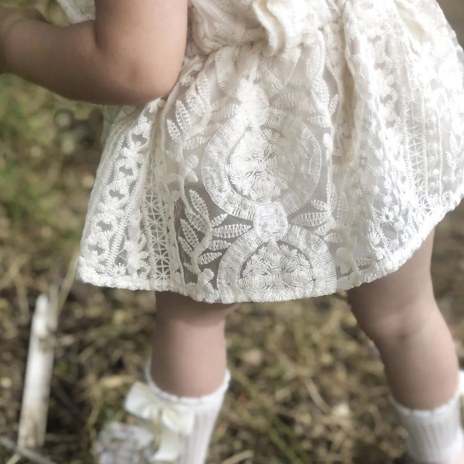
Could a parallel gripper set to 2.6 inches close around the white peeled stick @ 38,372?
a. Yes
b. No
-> a
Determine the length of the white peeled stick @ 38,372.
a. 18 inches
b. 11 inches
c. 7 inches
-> c
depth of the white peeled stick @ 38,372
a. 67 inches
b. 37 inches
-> b
